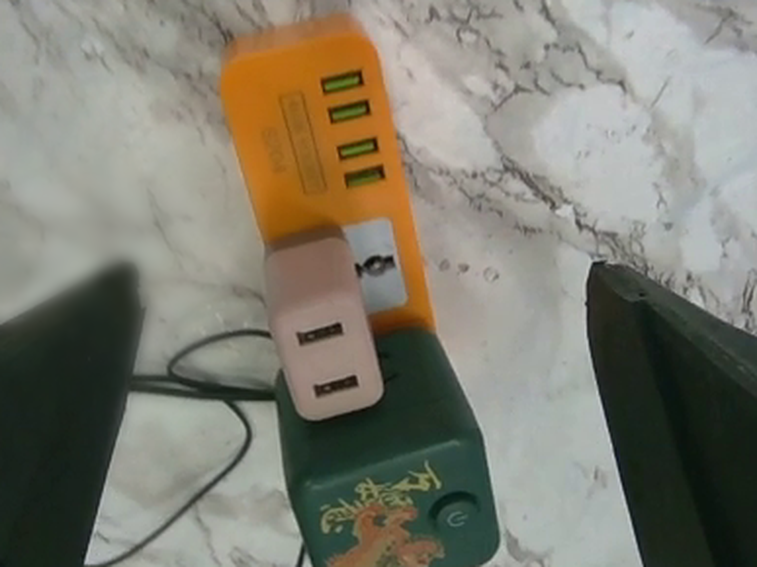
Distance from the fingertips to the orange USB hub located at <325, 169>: 9.6 cm.
